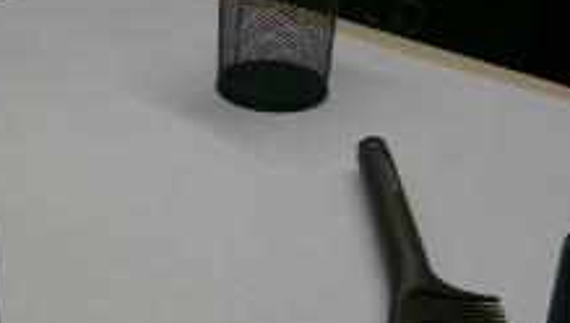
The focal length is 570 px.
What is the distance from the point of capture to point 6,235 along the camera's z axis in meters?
0.26

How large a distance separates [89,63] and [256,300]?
0.29m

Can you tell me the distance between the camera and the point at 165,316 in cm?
22.2

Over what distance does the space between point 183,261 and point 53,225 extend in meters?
0.07

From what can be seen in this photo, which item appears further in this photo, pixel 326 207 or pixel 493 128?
pixel 493 128

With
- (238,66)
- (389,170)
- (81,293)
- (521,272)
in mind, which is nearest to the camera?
(81,293)

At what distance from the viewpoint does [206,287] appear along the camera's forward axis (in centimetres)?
23.9

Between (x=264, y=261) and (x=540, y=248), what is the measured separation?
0.14 meters

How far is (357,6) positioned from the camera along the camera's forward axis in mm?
1978

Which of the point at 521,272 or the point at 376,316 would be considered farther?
the point at 521,272

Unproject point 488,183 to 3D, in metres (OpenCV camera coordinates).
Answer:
(0.115, 0.014, 0.337)

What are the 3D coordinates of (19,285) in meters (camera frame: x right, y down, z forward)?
(-0.114, 0.053, 0.228)

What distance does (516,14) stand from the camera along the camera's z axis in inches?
68.37

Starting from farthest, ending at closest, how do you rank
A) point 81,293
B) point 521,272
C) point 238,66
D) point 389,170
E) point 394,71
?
point 394,71 → point 238,66 → point 389,170 → point 521,272 → point 81,293

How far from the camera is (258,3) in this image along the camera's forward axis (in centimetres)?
36.4

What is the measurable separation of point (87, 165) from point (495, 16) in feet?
5.75

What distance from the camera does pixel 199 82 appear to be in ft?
1.42

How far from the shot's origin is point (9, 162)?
31.2 cm

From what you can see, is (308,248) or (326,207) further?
(326,207)

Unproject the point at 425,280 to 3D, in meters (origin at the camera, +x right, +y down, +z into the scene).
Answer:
(0.057, 0.049, 0.234)

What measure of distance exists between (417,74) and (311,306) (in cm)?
29.0

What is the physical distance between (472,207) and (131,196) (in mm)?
182

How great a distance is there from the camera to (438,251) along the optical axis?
0.28m
